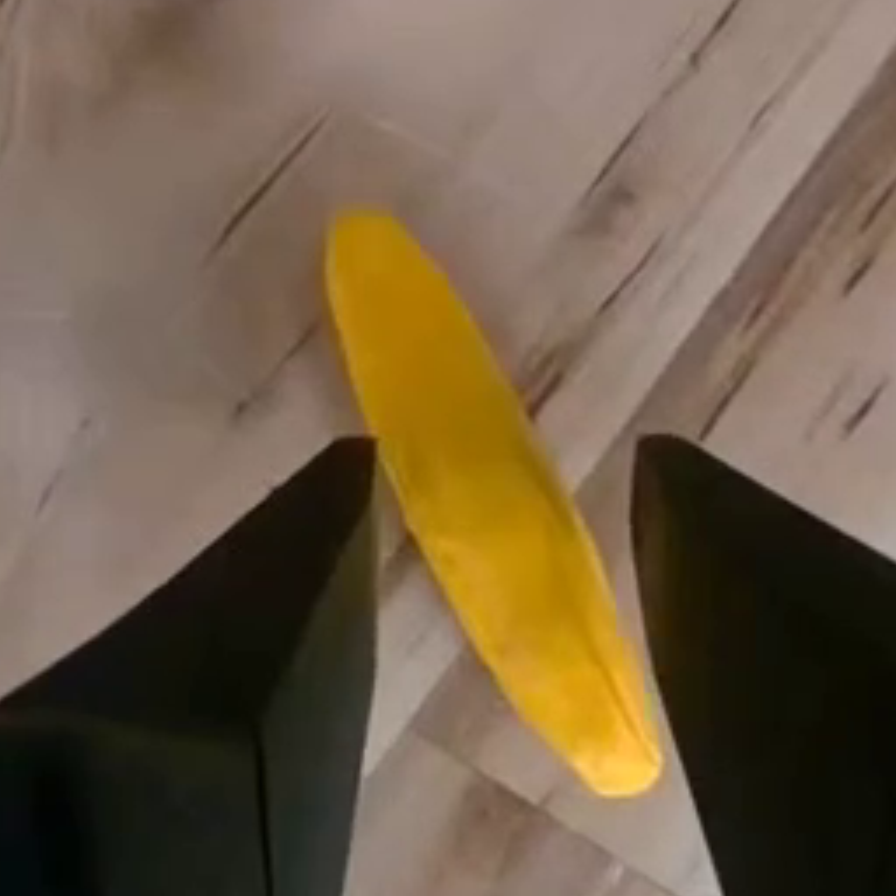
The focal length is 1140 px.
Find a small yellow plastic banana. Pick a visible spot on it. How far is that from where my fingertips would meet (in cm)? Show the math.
Where the fingertips would meet: pixel (525, 480), depth ≈ 10.9 cm
Small yellow plastic banana: pixel (505, 544), depth ≈ 11.1 cm
Ahead = object depth − fingertip depth = 11.1 − 10.9 = 0.2 cm
Right of the fingertips ≈ -0.2 cm
Down from the fingertips ≈ 0.7 cm
Total distance = √(ahead² + right² + down²) = √(0.2² + (-0.2)² + 0.7²) = 0.8 cm
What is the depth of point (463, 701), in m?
0.124
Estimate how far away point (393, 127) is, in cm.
11.7
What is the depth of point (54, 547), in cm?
11.7
